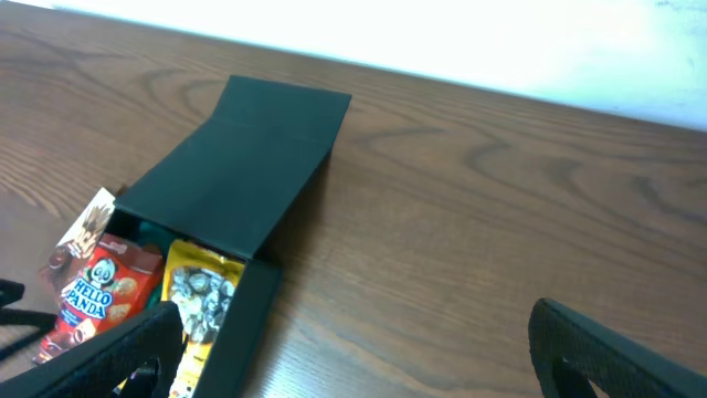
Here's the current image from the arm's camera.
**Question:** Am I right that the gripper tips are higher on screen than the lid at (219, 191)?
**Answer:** no

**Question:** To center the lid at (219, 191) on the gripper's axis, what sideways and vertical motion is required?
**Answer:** left by 6.1 in, then down by 3.8 in

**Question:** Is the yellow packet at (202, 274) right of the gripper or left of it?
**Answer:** left

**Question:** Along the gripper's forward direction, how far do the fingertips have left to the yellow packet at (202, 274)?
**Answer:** 9.5 in

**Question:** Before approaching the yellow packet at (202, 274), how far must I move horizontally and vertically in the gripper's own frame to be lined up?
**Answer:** left by 6.3 in, then down by 6.4 in

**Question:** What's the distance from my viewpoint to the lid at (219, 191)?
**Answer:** 16.4 in

